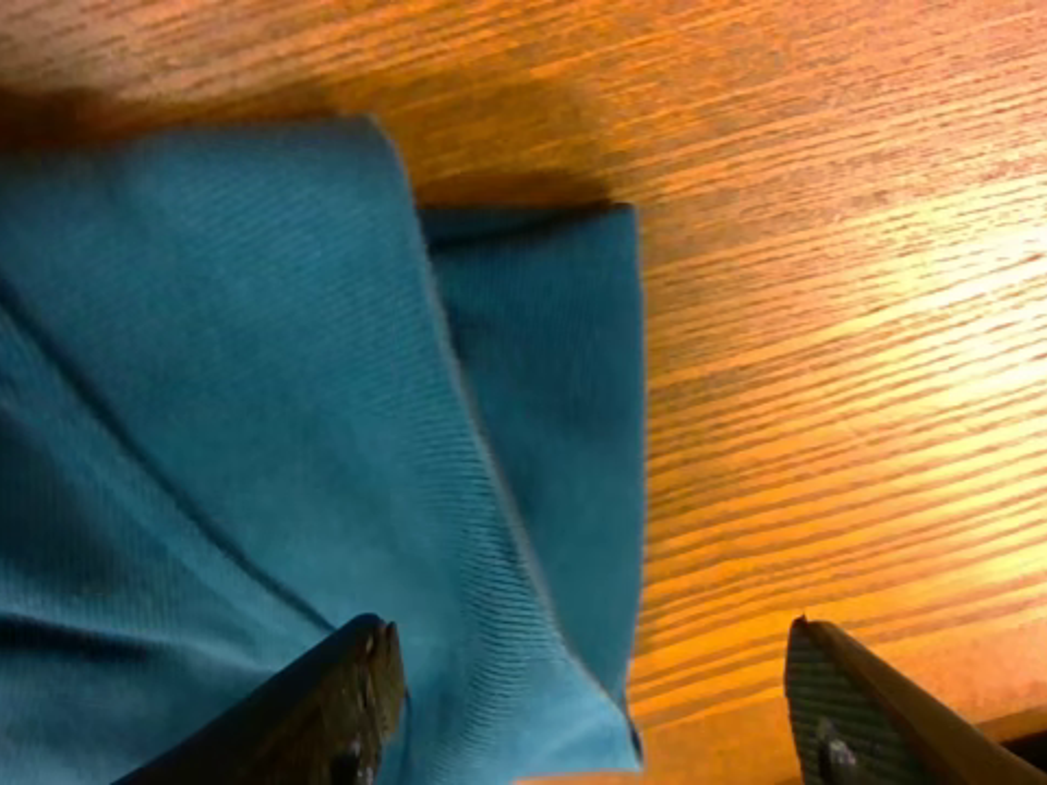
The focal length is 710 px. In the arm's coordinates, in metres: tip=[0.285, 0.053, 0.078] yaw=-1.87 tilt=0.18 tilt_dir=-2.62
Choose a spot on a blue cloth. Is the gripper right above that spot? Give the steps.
Blue cloth: pixel (273, 384)
Going straight down, the gripper lands at: (550, 364)
Offset right in the image ≈ -0.060 m
Offset up in the image ≈ -0.001 m
Image right, in the arm's axes = (cos(yaw), sin(yaw)) = (cos(-1.87), sin(-1.87)) = (-0.295, -0.956)
Image up, in the arm's axes = (-sin(yaw), cos(yaw)) = (0.956, -0.295)
Move = offset right * image right + offset up * image up = -0.060 * (-0.295, -0.956) + (-0.001) * (0.956, -0.295) = (0.017, 0.058) m
Goal = tip + move = (0.285, 0.053) + (0.017, 0.058) = (0.302, 0.111) m
Distance to move = sqrt(0.017^2 + 0.058^2) = 0.060 m
Lined up (within 0.02 m)? 0.060 >= 0.02, so no
